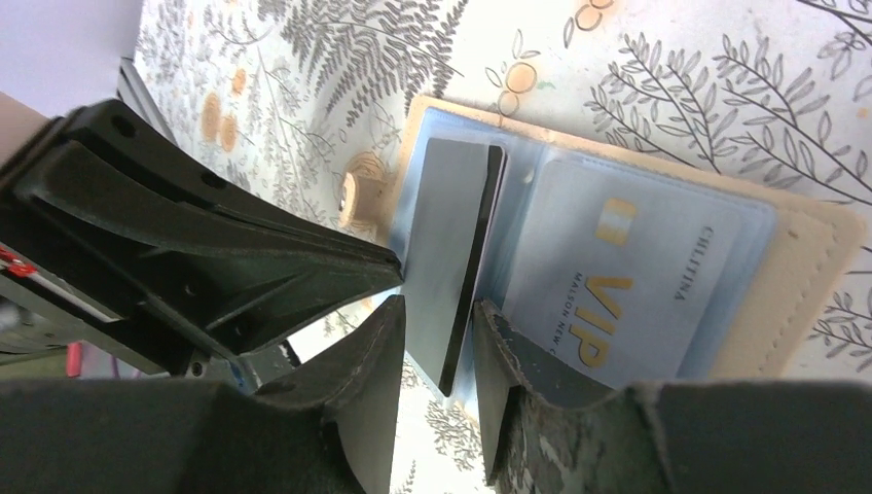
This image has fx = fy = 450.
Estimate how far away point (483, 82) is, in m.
0.175
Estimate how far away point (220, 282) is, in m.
0.176
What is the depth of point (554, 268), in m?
0.134
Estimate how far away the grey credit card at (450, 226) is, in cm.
18.0
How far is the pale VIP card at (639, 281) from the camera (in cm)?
12.7
